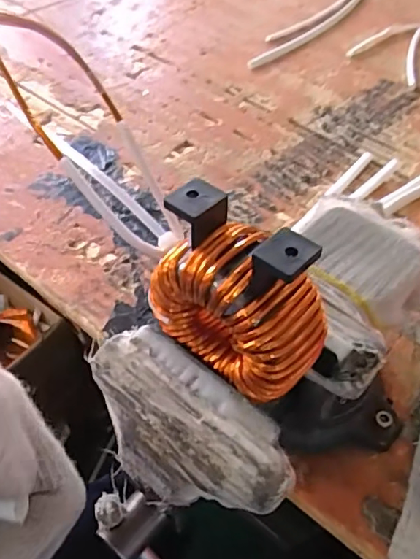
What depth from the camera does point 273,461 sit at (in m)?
0.22

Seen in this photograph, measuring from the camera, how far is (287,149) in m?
0.57

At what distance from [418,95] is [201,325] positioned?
530mm

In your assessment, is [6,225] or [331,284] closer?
[331,284]

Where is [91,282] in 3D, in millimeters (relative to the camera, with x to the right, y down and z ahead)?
(-97, 3, 449)

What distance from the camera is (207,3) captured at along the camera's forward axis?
2.624 feet

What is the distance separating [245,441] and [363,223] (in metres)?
0.17

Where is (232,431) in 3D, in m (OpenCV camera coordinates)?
(0.010, 0.065, 0.228)

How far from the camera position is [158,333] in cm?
25.7

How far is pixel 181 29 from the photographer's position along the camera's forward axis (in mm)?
749

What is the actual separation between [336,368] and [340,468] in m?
0.12

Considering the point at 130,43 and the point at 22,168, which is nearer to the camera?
the point at 22,168

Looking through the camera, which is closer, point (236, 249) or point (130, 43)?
point (236, 249)

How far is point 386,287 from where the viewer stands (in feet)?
0.98

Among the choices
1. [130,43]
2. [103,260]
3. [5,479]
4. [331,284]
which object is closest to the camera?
[5,479]

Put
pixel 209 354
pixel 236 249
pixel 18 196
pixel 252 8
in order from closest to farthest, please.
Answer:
pixel 236 249 → pixel 209 354 → pixel 18 196 → pixel 252 8

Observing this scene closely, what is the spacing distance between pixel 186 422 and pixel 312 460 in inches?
5.97

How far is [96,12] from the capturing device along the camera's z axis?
0.76 m

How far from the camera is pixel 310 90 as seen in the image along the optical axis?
0.65 meters

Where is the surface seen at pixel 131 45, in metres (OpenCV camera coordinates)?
(-0.100, -0.301, 0.710)

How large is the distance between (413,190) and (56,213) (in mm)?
341

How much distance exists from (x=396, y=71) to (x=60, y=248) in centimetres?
48.5

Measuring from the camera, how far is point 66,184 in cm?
52.3
